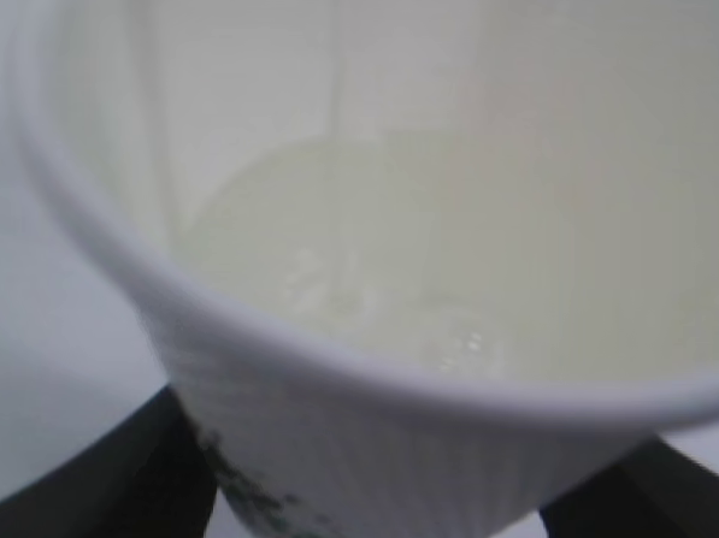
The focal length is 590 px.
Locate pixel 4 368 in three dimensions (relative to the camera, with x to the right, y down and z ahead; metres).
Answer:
(-0.133, 0.037, 0.226)

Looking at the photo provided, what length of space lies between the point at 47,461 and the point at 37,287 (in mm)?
83

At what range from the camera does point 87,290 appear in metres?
0.256

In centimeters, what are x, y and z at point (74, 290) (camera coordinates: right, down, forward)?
(-12.1, 0.9, 25.5)

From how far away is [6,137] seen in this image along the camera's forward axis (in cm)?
33.0

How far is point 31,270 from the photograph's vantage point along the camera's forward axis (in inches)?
10.30

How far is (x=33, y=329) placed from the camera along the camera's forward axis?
9.45 inches

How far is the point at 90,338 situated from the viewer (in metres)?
0.239

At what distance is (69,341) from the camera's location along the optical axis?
237 millimetres

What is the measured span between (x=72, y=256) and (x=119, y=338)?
5.5 cm

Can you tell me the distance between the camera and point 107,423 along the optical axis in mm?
214

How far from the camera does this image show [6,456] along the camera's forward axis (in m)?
0.203

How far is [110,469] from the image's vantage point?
0.076 metres

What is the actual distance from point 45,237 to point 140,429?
0.733 ft

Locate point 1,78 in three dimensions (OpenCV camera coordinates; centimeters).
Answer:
(-21.9, -11.7, 36.5)
